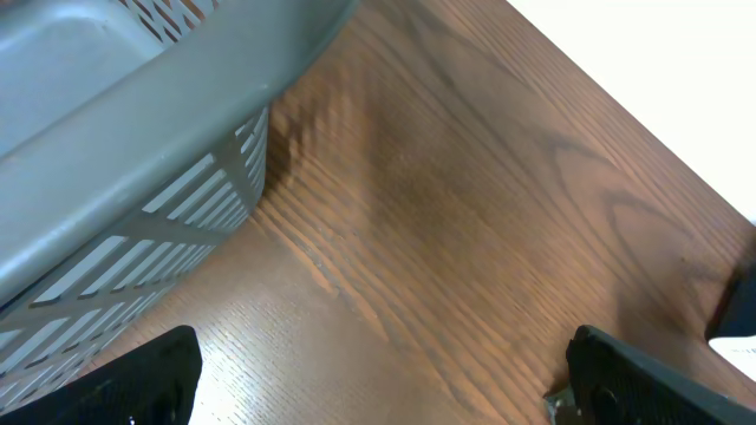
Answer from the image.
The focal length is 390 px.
Which way and how far, on each of its three axes, should the hand travel to reach the grey slatted plastic basket at x=135, y=111? (in millimeters) Just the number. Positive means left and down and forward.
(+51, -56, +11)

